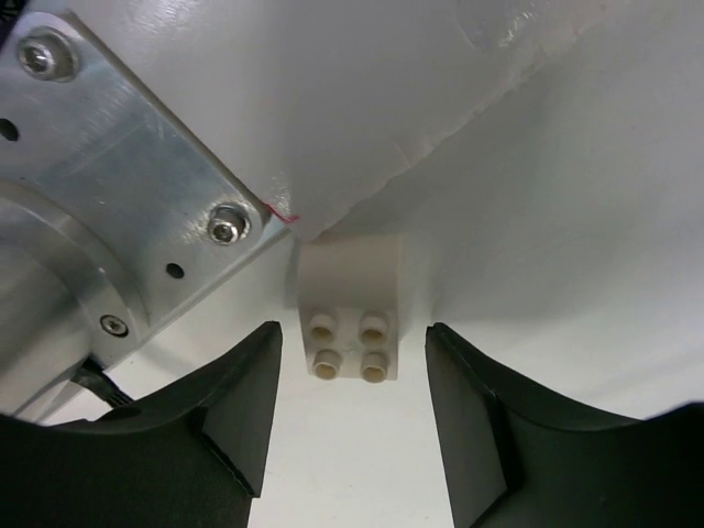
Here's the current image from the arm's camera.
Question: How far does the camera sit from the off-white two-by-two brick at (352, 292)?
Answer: 133 millimetres.

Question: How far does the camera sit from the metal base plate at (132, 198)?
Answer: 102 millimetres.

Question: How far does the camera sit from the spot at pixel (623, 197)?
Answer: 123 millimetres.

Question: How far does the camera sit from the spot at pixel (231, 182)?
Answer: 123 millimetres.

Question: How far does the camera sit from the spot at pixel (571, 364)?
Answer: 160 millimetres.

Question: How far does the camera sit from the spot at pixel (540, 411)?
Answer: 74 millimetres.

